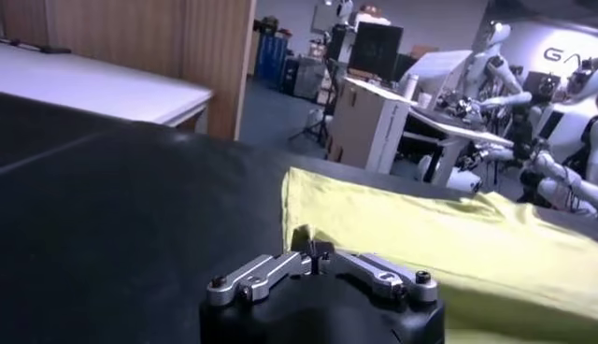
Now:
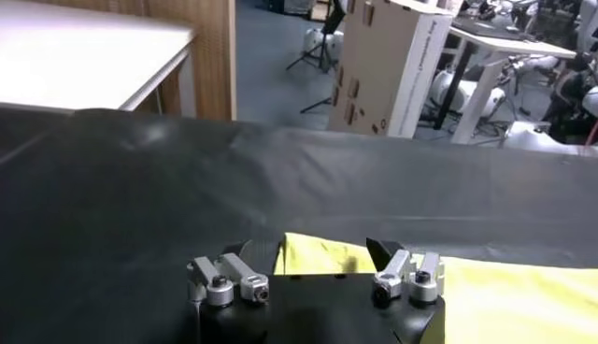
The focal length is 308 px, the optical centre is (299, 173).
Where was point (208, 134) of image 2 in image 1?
[214, 143]
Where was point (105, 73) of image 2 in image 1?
[149, 107]
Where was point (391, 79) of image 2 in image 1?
[365, 147]
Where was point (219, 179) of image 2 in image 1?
[216, 163]
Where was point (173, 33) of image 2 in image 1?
[196, 90]
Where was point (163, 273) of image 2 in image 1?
[179, 189]
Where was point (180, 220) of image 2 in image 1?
[191, 174]
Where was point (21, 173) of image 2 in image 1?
[103, 142]
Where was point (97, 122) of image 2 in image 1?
[146, 128]
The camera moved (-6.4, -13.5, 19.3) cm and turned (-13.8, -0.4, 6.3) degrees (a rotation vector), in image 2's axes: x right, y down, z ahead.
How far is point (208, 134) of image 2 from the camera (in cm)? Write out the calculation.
In image 1: (214, 143)
Lens distortion: small
Without the rotation = (214, 143) rotated by (13.8, 0.4, -6.3) degrees = (205, 75)
Disparity in y = 75 − 134 = -59 px
Pixels from centre = 75 − 173 = -98 px
Depth = (focal length × move down − pixels from centre × move ahead) / disparity = (308 × (-13.5) − (-98) × 19.3) / (-59) = (-4158 − (-1891.4)) / (-59) = -2266.6 / (-59) = 38.4 cm
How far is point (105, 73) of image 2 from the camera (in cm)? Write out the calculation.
In image 1: (149, 107)
Lens distortion: small
Without the rotation = (149, 107) rotated by (13.8, 0.4, -6.3) degrees = (129, 43)
Disparity in y = 43 − 73 = -30 px
Pixels from centre = 43 − 173 = -130 px
Depth = (focal length × move down − pixels from centre × move ahead) / disparity = (308 × (-13.5) − (-130) × 19.3) / (-30) = (-4158 − (-2509)) / (-30) = -1649 / (-30) = 55.0 cm
